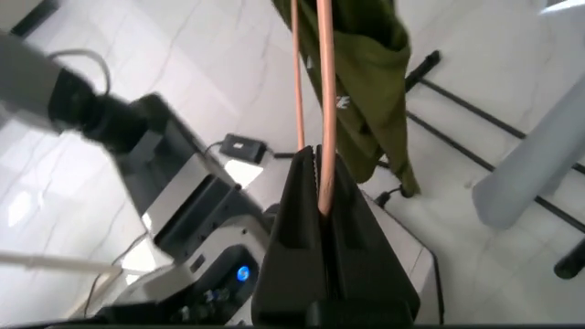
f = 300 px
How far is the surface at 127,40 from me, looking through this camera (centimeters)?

roughly 211.3 cm

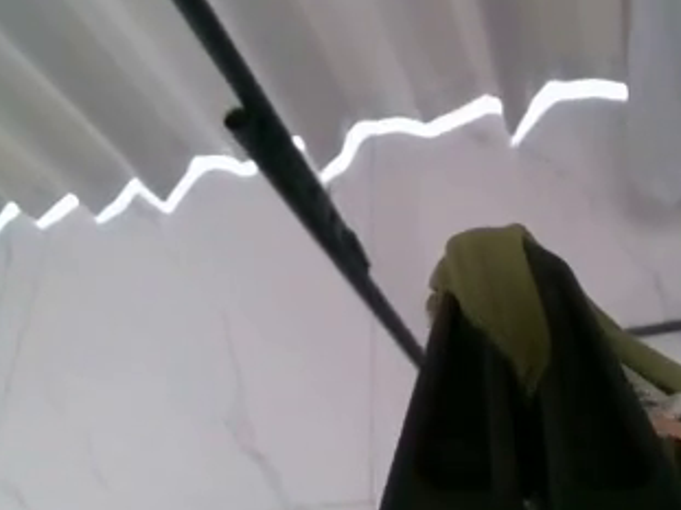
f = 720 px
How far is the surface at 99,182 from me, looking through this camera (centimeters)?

roughly 161.5 cm

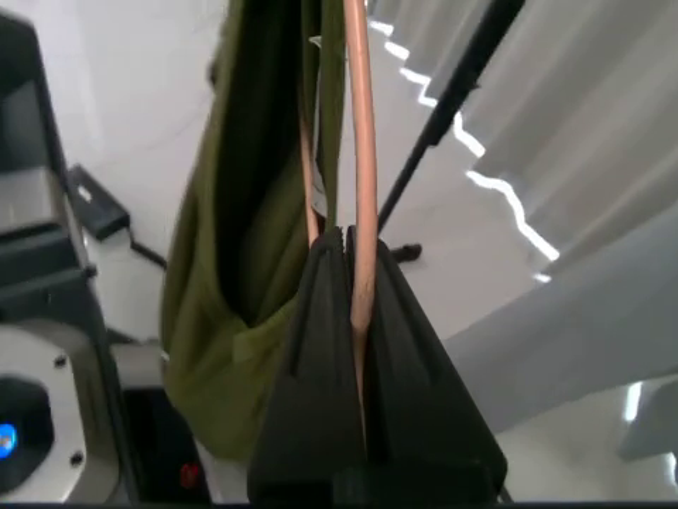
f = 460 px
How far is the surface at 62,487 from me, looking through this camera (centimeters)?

roughly 23.6 cm

